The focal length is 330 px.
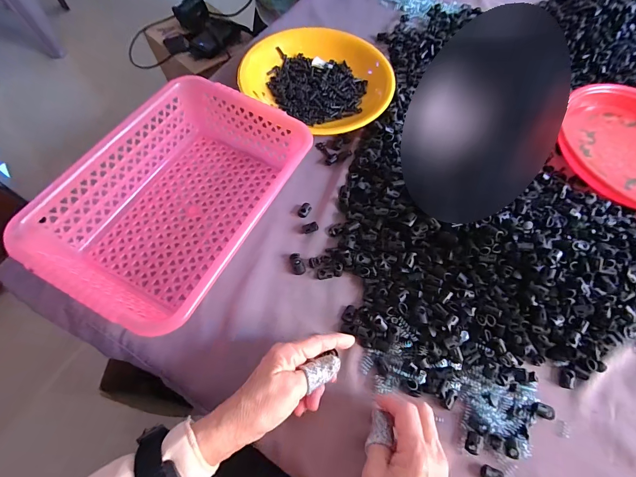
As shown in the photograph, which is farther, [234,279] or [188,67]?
[188,67]

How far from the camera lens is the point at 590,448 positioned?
345 millimetres

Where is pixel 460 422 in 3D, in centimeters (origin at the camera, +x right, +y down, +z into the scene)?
(15.0, 19.4, 34.3)

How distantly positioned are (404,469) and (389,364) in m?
0.113

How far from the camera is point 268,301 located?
38.9 cm

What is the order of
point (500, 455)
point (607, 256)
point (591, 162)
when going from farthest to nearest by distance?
point (591, 162) → point (607, 256) → point (500, 455)

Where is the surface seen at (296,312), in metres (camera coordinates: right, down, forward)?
(-0.026, 0.088, 0.385)

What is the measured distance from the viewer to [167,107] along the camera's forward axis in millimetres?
442

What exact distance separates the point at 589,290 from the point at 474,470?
0.236 metres

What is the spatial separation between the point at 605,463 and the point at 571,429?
0.041 metres

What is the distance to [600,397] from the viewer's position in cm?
36.8

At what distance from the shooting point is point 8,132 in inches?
49.32

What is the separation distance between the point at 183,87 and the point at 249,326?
0.332 meters

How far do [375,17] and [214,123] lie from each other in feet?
1.394

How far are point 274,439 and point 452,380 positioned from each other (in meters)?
0.197

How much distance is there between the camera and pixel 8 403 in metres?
0.991

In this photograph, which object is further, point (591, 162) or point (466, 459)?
point (591, 162)

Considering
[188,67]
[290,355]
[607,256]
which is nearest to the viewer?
[290,355]

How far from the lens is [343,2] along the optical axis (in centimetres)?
67.9

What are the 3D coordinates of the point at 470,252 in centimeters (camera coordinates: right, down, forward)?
(17.7, 1.6, 37.7)

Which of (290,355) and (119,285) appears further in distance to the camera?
(119,285)

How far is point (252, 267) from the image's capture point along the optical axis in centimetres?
40.4

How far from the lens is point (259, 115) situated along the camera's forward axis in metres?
0.439
